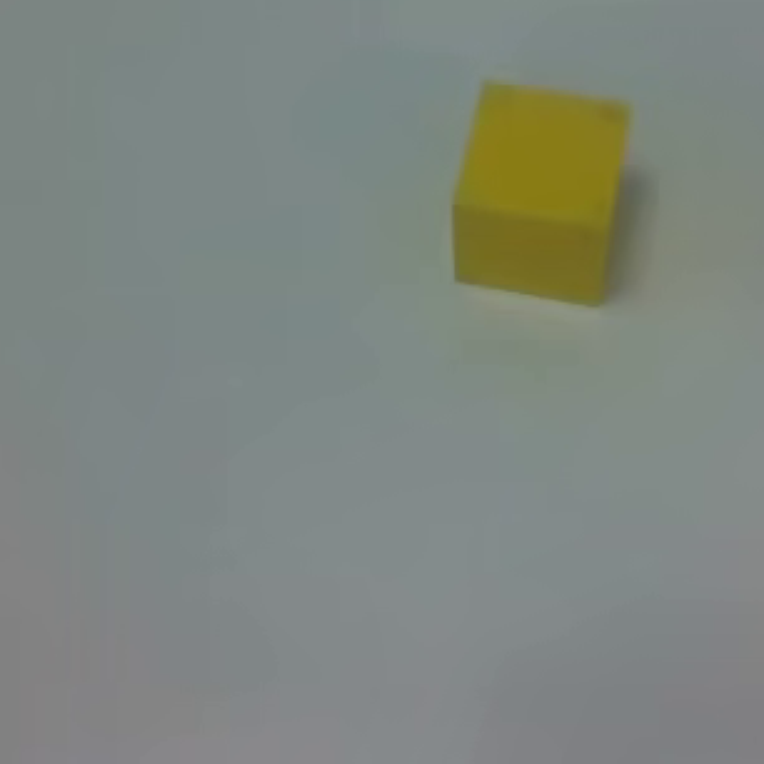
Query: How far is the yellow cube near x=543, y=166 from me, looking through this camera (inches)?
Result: 15.5 inches, roughly.
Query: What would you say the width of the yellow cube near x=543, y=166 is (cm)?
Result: Approximately 4.0 centimetres.
